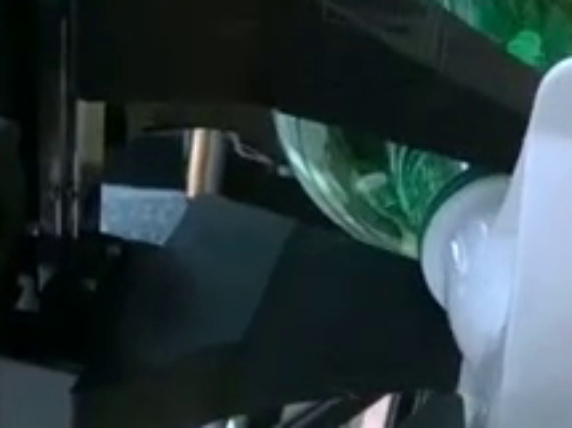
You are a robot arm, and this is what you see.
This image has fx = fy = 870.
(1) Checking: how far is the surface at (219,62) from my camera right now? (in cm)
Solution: I'd say 11.1 cm.
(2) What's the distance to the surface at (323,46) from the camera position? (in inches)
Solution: Around 4.3 in.
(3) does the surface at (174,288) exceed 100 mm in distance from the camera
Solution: yep
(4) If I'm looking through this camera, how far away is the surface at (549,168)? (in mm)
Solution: Roughly 94 mm.
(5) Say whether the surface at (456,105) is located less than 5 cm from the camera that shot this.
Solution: nope
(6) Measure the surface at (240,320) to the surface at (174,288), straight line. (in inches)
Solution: ~0.5 in
